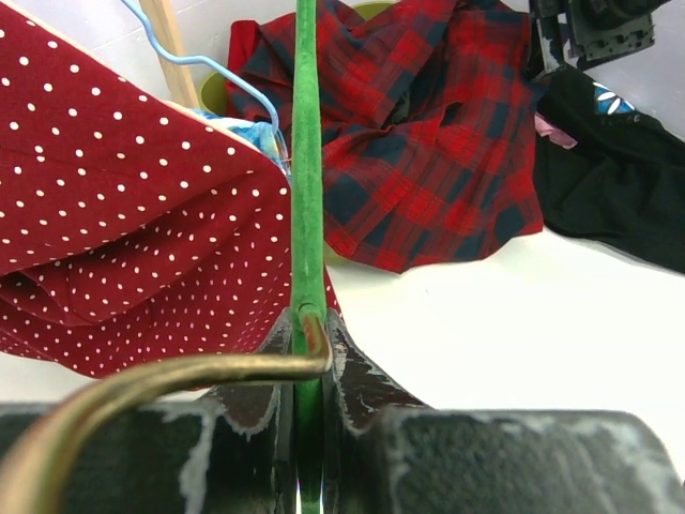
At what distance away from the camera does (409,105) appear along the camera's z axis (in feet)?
1.770

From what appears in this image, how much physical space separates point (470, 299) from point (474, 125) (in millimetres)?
209

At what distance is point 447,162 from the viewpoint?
0.501m

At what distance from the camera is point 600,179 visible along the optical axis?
0.686 meters

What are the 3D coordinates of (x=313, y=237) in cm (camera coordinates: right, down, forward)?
(-0.7, -0.5, 11.4)

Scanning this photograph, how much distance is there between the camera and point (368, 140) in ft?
1.620

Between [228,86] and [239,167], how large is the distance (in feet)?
1.234

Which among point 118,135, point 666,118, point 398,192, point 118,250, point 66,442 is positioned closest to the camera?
point 66,442

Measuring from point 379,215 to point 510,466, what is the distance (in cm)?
46.1

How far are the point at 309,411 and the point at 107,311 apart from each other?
21.2 centimetres

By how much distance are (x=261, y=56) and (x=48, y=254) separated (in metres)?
0.424

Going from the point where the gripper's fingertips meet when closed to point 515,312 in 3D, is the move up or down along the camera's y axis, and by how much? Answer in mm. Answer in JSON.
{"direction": "down", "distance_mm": 47}

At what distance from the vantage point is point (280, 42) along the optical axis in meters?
0.579

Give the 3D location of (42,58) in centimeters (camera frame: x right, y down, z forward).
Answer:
(-13.4, -8.9, 19.7)

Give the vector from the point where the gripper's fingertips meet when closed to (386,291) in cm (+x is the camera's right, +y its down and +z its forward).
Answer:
(6.5, 2.4, 43.7)

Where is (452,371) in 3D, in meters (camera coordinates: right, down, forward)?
(0.122, 0.127, 0.523)

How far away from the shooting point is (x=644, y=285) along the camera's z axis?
594 mm

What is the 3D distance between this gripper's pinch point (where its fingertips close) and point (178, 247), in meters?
0.132

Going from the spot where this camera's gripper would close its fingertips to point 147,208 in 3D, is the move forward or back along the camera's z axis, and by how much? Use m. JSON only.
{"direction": "forward", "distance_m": 0.089}

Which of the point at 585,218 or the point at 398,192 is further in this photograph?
the point at 585,218

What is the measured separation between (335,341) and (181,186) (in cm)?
15.6

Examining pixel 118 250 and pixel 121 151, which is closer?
pixel 121 151

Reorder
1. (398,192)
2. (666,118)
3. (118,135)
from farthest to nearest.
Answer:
(666,118) > (398,192) > (118,135)

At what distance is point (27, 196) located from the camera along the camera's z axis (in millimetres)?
226

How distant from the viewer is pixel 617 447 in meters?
0.033

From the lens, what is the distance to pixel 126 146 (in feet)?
0.720

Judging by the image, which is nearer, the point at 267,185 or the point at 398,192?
the point at 267,185
